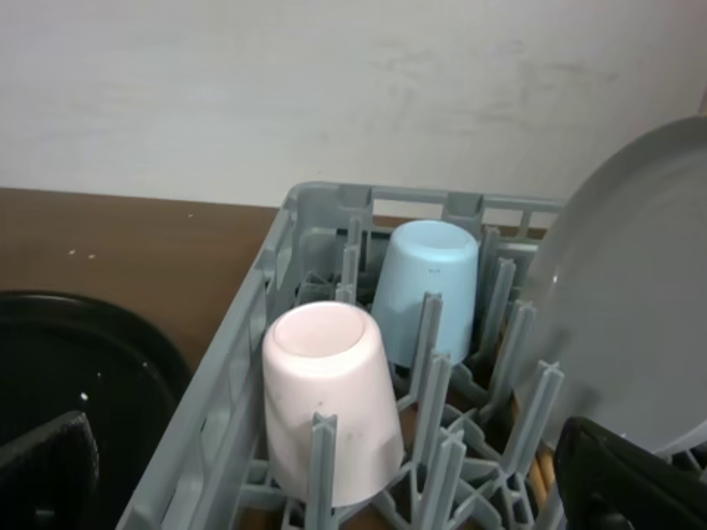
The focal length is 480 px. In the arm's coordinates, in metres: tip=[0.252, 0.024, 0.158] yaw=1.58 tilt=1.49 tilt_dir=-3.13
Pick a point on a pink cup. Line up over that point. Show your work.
Pink cup: pixel (323, 398)
Spot straight below the gripper: below the image
Offset right in the image: about 0.003 m
Offset up in the image: about 0.092 m
Image right, in the arm's axes = (cos(yaw), sin(yaw)) = (cos(1.58), sin(1.58)) = (-0.009, 1.000)
Image up, in the arm's axes = (-sin(yaw), cos(yaw)) = (-1.000, -0.009)
Move = offset right * image right + offset up * image up = 0.003 * (-0.009, 1.000) + 0.092 * (-1.000, -0.009) = (-0.092, 0.002) m
Goal = tip + move = (0.252, 0.024) + (-0.092, 0.002) = (0.160, 0.026) m
Distance to move = sqrt((-0.092)^2 + 0.002^2) = 0.092 m
Lined up before moving (within 0.02 m)? 0.092 >= 0.02, so no
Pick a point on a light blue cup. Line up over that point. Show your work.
Light blue cup: pixel (429, 287)
Spot straight below the gripper: below the image
Offset right in the image: about 0.073 m
Offset up in the image: about 0.199 m
Image right, in the arm's axes = (cos(yaw), sin(yaw)) = (cos(1.58), sin(1.58)) = (-0.009, 1.000)
Image up, in the arm's axes = (-sin(yaw), cos(yaw)) = (-1.000, -0.009)
Move = offset right * image right + offset up * image up = 0.073 * (-0.009, 1.000) + 0.199 * (-1.000, -0.009) = (-0.200, 0.071) m
Goal = tip + move = (0.252, 0.024) + (-0.200, 0.071) = (0.052, 0.095) m
Distance to move = sqrt((-0.200)^2 + 0.071^2) = 0.212 m
Lined up before moving (within 0.02 m)? 0.212 >= 0.02, so no
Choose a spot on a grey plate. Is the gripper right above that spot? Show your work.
Grey plate: pixel (675, 295)
Spot straight below the gripper: below the image
Offset right in the image: about 0.180 m
Offset up in the image: about 0.137 m
Image right, in the arm's axes = (cos(yaw), sin(yaw)) = (cos(1.58), sin(1.58)) = (-0.009, 1.000)
Image up, in the arm's axes = (-sin(yaw), cos(yaw)) = (-1.000, -0.009)
Move = offset right * image right + offset up * image up = 0.180 * (-0.009, 1.000) + 0.137 * (-1.000, -0.009) = (-0.139, 0.179) m
Goal = tip + move = (0.252, 0.024) + (-0.139, 0.179) = (0.113, 0.203) m
Distance to move = sqrt((-0.139)^2 + 0.179^2) = 0.227 m
Lined up (within 0.02 m)? 0.227 >= 0.02, so no
